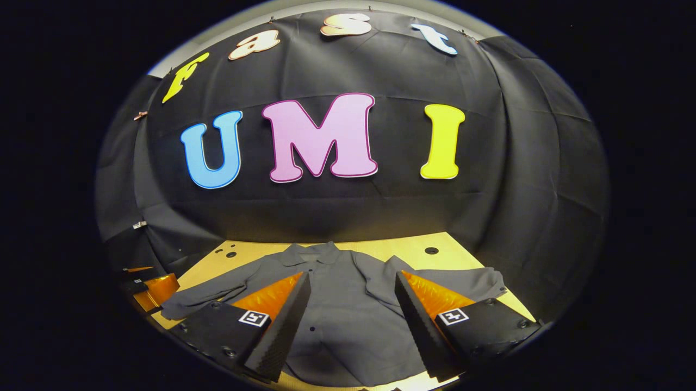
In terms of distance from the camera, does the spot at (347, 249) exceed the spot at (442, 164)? yes
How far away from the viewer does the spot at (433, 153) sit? 22.0 inches
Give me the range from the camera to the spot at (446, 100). 18.9 inches
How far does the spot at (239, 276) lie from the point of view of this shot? 18.0 inches
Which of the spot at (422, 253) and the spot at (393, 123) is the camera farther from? the spot at (422, 253)
